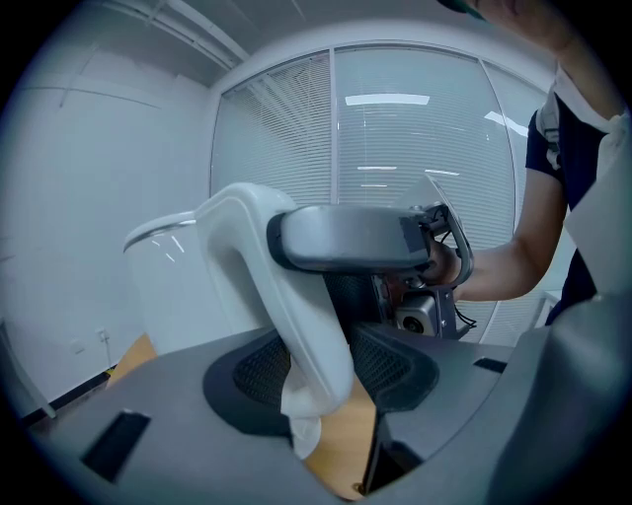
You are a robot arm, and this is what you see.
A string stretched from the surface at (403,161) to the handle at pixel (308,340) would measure 846 mm.
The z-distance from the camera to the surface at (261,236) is 63 mm.
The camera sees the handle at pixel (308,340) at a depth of 67 mm.
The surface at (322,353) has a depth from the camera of 69 mm.
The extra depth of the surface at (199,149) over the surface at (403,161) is 323 mm.
